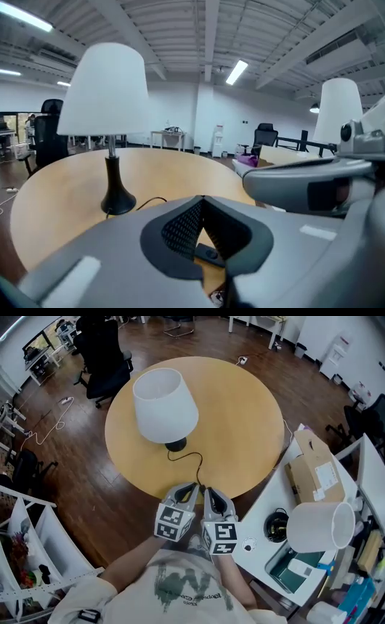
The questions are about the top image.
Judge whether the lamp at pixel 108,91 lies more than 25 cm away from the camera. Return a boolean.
False
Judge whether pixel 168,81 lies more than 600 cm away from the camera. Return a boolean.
False
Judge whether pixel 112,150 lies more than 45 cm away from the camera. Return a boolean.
False
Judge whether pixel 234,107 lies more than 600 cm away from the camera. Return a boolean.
False
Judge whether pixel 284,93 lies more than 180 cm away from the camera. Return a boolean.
True
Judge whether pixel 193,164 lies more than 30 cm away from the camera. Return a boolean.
True
